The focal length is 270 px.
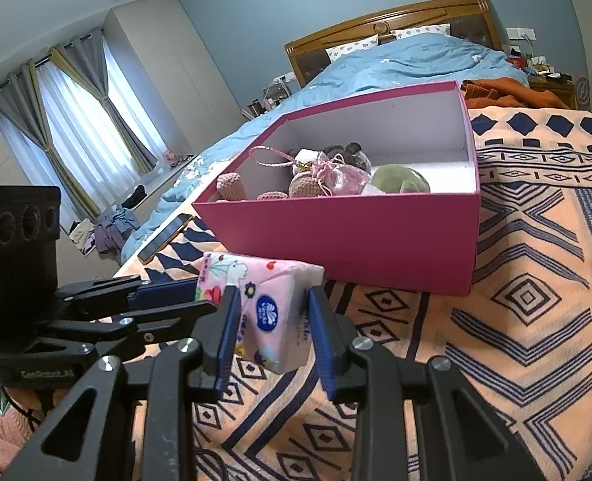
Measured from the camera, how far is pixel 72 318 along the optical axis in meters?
0.127

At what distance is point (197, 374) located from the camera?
0.232 feet

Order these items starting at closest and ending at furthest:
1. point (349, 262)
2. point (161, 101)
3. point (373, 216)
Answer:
point (373, 216) → point (349, 262) → point (161, 101)

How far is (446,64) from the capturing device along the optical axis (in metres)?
1.060

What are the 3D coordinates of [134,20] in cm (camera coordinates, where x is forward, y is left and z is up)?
(158.1, 154.2, 217.3)

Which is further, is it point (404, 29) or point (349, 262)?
point (404, 29)

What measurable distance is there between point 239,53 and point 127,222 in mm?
1999

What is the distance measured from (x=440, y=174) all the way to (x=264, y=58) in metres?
2.562

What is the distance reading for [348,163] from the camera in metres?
0.331

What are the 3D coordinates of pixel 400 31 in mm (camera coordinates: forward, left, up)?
(1327, -767, 1413)

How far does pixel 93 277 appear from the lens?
171.9 cm

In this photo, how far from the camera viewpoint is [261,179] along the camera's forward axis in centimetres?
39.0

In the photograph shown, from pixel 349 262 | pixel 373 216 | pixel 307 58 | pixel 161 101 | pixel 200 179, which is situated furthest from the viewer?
pixel 161 101

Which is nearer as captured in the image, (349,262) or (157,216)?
(349,262)

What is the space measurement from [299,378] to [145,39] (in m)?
2.970

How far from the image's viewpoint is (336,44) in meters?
1.680

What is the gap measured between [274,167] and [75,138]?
2.516m

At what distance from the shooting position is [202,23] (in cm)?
206.0

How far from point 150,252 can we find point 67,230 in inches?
81.56

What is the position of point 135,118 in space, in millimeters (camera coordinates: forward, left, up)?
(2180, 1637, 1255)

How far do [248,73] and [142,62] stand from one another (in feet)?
3.664

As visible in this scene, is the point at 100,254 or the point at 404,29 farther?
the point at 100,254

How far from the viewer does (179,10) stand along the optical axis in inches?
75.85
